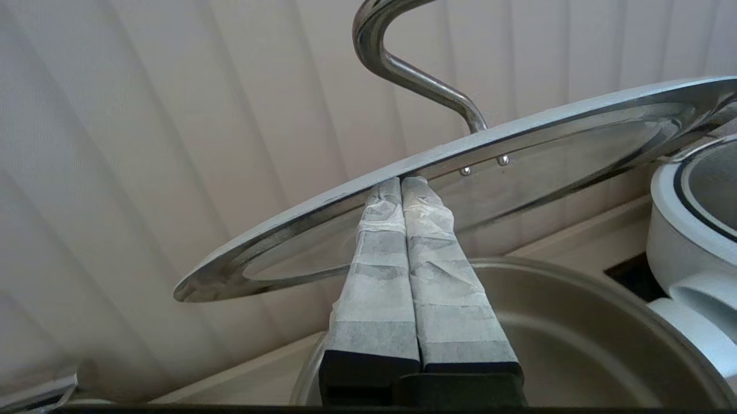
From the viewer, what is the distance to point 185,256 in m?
0.42

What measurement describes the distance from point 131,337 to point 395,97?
0.41m

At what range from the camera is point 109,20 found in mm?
308

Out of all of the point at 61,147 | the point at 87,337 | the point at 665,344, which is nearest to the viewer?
the point at 665,344

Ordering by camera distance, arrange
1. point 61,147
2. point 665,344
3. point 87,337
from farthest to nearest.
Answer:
point 87,337 > point 61,147 > point 665,344

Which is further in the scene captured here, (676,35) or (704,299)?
(676,35)

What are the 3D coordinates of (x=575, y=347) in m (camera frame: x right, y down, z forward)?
(0.208, 0.138, 0.374)

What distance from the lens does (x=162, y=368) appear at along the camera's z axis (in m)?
0.47

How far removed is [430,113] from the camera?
421 mm

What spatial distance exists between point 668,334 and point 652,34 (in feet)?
1.24

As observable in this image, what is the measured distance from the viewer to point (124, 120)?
1.123ft

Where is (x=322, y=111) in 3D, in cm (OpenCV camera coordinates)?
(-4.8, -10.3, 38.9)

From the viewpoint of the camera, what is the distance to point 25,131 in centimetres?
32.5

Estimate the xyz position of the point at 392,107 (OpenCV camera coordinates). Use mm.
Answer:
(26, -113, 407)

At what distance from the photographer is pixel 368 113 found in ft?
1.32

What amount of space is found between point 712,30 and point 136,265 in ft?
2.50

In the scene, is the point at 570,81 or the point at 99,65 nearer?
the point at 99,65

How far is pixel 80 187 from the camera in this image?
1.170ft

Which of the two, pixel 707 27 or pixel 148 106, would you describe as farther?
pixel 707 27

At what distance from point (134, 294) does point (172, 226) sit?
97mm

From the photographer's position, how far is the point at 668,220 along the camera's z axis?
0.38m

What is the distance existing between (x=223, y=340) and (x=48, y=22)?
1.226ft

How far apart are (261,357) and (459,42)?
0.46m
